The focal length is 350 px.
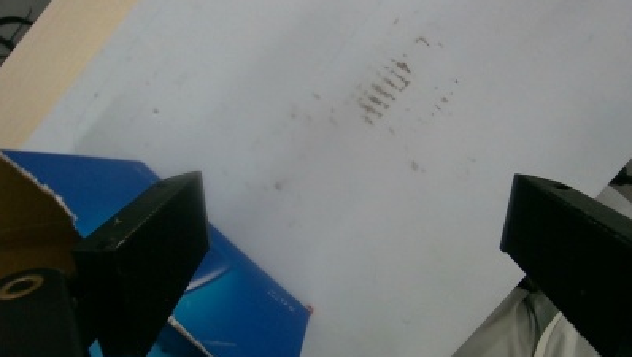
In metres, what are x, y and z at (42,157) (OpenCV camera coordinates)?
(-0.192, -0.015, 0.243)

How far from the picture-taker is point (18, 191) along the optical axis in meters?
0.264

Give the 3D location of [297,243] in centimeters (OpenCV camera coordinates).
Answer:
(-1.9, 6.9, 36.7)

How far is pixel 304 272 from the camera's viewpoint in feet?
1.204

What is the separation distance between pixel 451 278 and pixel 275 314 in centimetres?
18.6

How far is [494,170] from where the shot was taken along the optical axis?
0.352 m

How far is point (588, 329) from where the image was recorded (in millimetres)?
72

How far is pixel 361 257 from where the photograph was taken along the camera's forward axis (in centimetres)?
36.3

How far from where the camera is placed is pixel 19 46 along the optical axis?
0.410m

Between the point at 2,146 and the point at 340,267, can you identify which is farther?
the point at 2,146

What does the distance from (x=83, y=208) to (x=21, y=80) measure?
0.299m

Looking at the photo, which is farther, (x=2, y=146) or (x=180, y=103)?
(x=2, y=146)

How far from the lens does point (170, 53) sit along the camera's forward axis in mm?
371

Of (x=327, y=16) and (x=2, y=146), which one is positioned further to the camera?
(x=2, y=146)

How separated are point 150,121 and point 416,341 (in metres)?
0.371

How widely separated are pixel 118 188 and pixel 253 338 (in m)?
0.163

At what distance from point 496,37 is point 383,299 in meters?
0.296

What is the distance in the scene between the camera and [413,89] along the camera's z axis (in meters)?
0.354

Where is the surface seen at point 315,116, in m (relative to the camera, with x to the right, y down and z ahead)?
(-0.001, -0.065, 0.362)

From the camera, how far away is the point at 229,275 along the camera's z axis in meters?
0.310

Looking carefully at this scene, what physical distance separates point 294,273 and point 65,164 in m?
0.227
